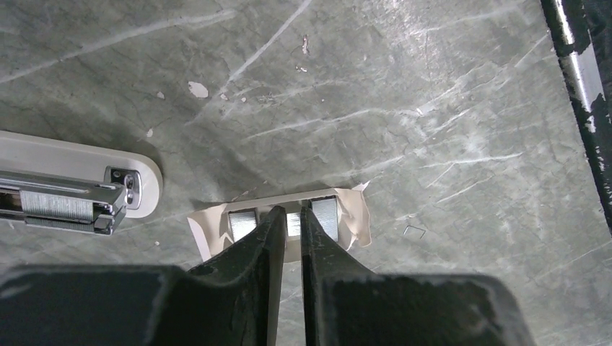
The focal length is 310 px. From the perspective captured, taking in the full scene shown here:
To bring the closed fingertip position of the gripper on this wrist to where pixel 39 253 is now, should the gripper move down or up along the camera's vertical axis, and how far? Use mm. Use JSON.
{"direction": "down", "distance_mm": 21}

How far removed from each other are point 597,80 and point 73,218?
0.24 m

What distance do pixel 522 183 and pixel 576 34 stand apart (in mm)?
75

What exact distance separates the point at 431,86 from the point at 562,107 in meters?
0.07

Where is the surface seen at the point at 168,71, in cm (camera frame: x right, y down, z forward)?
(-5.4, -4.1, 12.2)

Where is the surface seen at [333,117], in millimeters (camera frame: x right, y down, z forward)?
(12, -26, 140)

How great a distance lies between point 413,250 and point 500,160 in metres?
0.07

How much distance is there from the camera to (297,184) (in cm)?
15.2

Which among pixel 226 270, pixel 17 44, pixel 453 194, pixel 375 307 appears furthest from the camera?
pixel 453 194

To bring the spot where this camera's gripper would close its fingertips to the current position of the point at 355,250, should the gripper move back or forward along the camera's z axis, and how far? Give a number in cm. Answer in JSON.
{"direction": "forward", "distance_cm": 2.7}

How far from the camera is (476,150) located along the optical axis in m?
0.16

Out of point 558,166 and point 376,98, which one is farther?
point 558,166

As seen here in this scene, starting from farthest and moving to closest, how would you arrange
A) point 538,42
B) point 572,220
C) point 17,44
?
point 572,220 → point 538,42 → point 17,44

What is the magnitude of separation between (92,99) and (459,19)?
153 millimetres

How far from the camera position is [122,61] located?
119 mm

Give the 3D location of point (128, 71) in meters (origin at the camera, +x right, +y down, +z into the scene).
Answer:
(-0.069, -0.041, 0.121)

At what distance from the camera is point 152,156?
137mm

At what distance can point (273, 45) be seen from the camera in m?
0.12

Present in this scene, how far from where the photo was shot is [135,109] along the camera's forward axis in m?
0.13

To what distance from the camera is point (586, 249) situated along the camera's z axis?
0.659ft

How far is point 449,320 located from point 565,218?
0.21 metres

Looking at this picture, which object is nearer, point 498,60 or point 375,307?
point 375,307

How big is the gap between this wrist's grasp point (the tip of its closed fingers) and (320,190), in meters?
0.02

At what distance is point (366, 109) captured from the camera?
140mm

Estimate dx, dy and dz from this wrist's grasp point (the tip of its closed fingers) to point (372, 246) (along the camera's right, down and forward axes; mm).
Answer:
(44, 23, 27)

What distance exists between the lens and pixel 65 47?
0.375ft

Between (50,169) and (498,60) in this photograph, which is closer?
(50,169)
